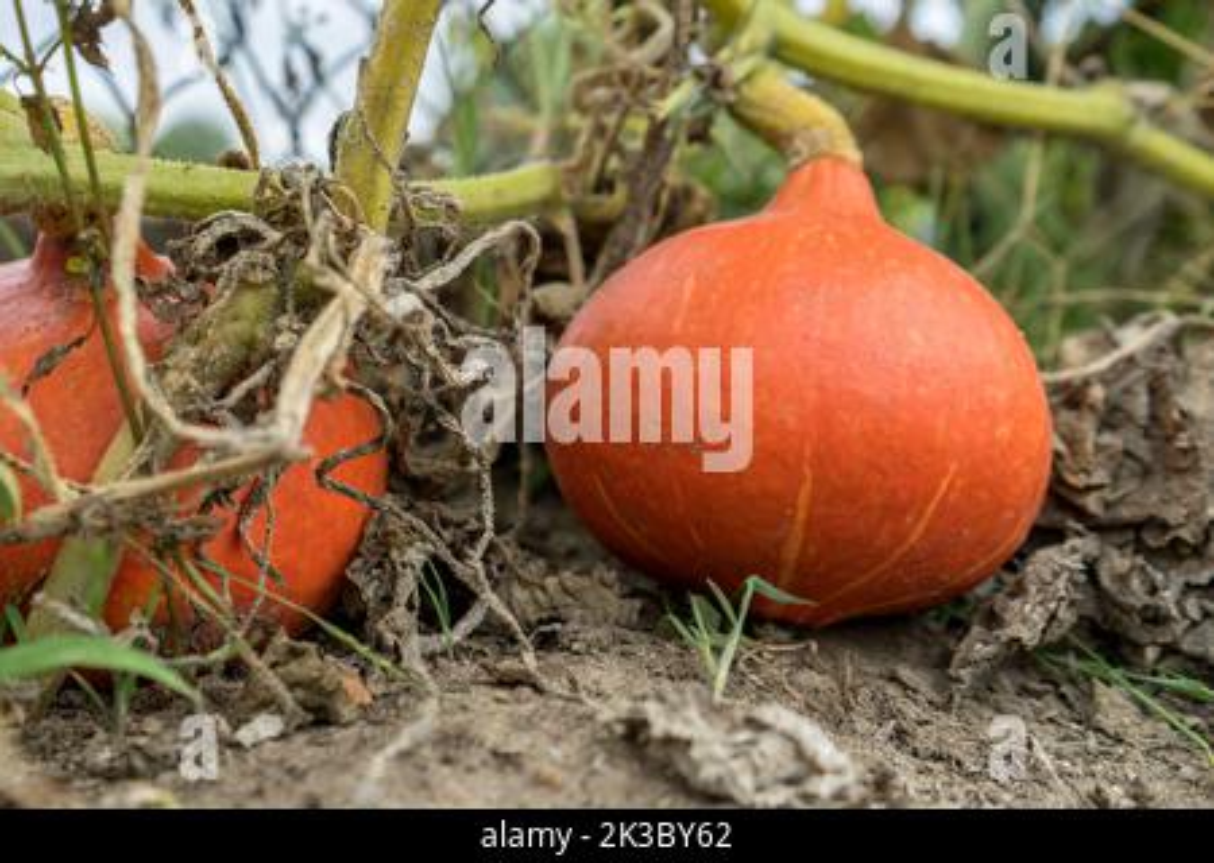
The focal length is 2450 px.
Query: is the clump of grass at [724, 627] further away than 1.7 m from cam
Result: No.
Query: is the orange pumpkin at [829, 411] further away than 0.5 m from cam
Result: Yes.
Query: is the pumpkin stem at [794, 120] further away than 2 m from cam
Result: No.
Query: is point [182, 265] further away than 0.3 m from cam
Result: Yes.
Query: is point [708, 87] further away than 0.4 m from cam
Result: Yes.
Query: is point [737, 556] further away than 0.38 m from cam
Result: Yes.
